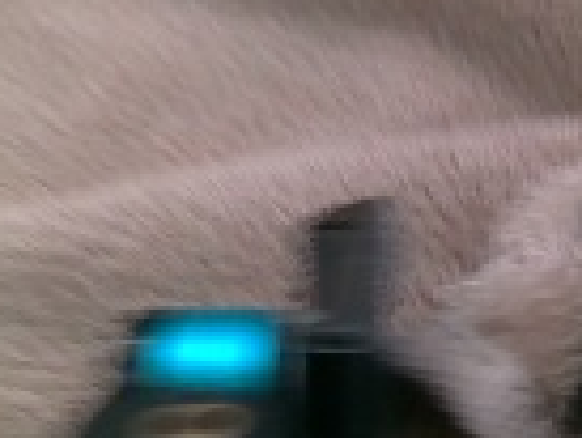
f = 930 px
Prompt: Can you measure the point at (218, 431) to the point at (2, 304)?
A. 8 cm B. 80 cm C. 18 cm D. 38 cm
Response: A. 8 cm

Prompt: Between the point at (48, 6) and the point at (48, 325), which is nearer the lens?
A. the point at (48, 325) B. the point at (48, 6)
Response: A. the point at (48, 325)

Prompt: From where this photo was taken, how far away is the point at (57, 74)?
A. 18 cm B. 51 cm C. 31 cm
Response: A. 18 cm

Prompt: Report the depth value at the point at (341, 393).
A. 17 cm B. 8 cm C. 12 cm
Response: B. 8 cm

